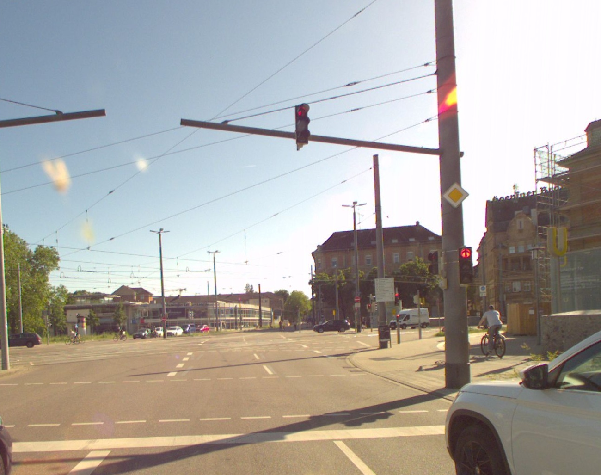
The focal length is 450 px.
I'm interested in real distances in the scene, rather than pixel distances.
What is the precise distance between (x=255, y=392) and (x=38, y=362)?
14.2 m

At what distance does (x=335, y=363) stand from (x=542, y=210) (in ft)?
71.4

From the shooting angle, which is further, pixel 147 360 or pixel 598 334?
pixel 147 360

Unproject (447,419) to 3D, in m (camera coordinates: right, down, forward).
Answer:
(1.30, 1.63, 4.20)

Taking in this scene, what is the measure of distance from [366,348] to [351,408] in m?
17.9

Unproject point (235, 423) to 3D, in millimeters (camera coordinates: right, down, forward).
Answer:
(-1018, 2845, 6596)

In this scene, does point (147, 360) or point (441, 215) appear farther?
point (147, 360)

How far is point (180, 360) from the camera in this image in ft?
62.1

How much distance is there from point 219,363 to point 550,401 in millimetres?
16093

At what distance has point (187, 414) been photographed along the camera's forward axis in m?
7.19

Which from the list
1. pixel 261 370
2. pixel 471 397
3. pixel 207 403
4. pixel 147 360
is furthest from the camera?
pixel 147 360

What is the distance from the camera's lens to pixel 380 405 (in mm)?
8418

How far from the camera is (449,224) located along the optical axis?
1136cm

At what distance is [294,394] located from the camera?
32.1 feet

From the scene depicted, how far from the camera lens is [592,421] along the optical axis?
9.13 ft

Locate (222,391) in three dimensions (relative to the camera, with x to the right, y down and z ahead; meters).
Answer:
(-1.85, 3.55, 10.05)

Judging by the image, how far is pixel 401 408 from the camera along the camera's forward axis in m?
8.33

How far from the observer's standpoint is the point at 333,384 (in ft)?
37.7

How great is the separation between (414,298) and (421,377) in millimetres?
21808

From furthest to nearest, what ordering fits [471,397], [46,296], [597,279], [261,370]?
[46,296] → [597,279] → [261,370] → [471,397]

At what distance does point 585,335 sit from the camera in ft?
10.3

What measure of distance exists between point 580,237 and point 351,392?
27430 millimetres

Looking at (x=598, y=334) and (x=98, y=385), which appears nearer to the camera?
(x=598, y=334)
